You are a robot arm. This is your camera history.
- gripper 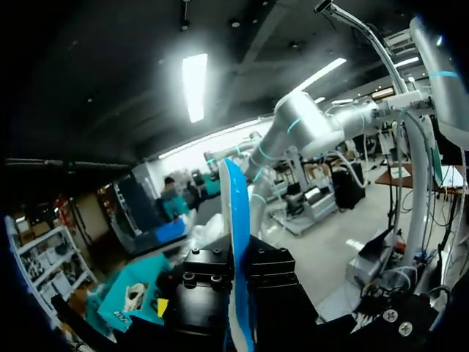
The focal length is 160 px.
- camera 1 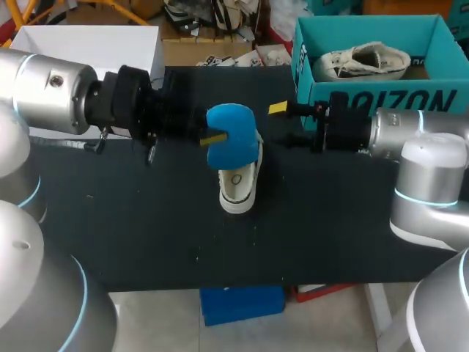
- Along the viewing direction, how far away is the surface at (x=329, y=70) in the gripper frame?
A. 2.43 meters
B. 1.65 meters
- A. 2.43 meters
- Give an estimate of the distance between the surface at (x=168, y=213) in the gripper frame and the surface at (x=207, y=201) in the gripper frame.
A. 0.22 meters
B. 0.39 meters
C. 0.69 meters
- C. 0.69 meters
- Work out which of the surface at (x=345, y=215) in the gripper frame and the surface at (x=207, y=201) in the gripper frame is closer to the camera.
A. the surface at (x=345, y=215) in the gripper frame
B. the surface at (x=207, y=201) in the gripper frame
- A. the surface at (x=345, y=215) in the gripper frame
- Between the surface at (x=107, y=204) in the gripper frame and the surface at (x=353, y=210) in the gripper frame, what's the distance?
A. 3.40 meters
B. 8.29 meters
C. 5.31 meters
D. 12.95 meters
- C. 5.31 meters
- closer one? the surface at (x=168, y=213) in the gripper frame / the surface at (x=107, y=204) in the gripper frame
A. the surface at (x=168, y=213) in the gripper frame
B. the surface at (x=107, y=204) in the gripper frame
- A. the surface at (x=168, y=213) in the gripper frame
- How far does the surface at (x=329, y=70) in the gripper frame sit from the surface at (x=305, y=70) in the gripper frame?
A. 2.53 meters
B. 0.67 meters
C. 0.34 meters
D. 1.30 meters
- B. 0.67 meters
